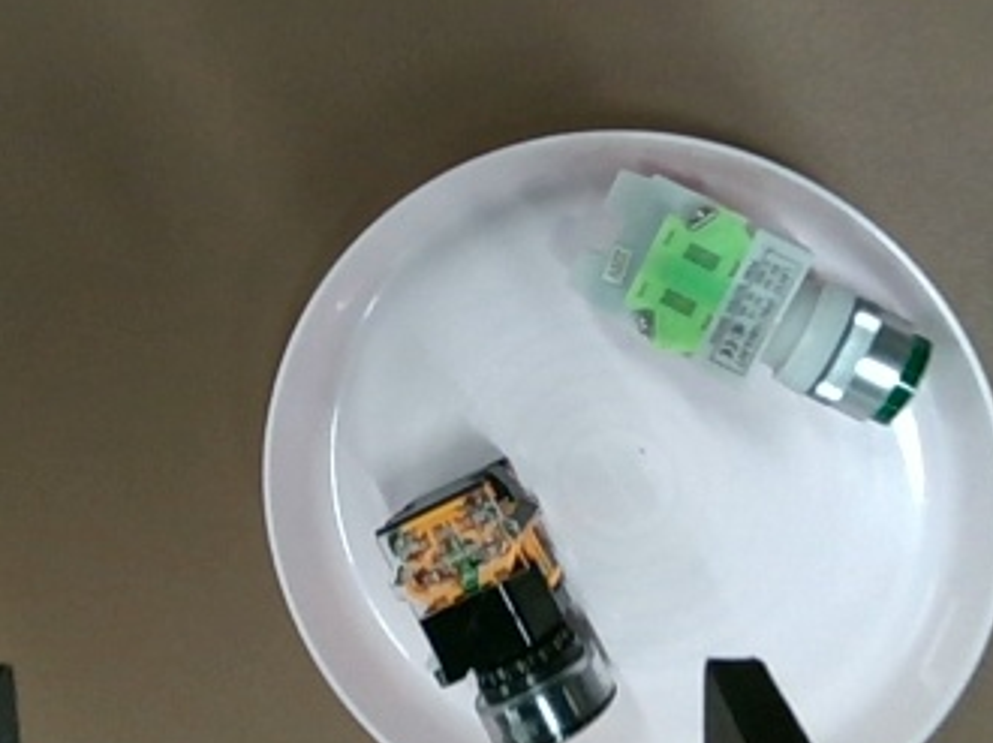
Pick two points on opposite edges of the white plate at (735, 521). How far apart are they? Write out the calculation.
True size ≈ 18.5 cm
Edge pixels: (298, 622), (972, 353)
Size in the image = √((972 - 298)² + (622 - 353)²) = 726 px
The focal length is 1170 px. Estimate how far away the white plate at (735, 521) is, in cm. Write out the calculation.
Depth = focal length × true size / size in the image = 1170 × 18.5 / 726 = 29.8 cm
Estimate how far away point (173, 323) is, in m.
0.33
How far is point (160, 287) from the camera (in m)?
0.33
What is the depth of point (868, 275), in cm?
27.3
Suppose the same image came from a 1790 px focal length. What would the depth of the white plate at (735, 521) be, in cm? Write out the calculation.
Depth = focal length × true size / size in the image = 1790 × 18.5 / 726 = 45.6 cm
